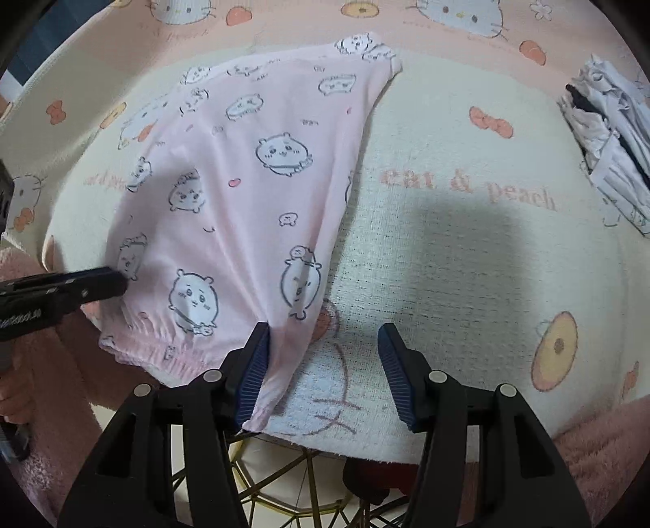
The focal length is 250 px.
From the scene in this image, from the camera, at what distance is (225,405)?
0.214 feet

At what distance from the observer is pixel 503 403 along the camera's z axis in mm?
65

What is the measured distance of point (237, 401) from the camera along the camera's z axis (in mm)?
67

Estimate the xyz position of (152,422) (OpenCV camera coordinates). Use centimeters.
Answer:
(-5.1, 4.4, 5.1)

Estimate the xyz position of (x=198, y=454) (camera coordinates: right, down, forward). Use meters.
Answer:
(-0.029, 0.043, 0.041)

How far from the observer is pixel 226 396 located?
6.8 centimetres

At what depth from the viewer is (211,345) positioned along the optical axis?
0.117 m

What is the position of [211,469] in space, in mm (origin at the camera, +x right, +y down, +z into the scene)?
(-25, 44, 38)

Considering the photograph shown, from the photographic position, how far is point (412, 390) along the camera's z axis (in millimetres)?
79

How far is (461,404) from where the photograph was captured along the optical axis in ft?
0.226

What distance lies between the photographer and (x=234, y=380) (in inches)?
2.90

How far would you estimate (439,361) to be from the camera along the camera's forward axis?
0.401 feet
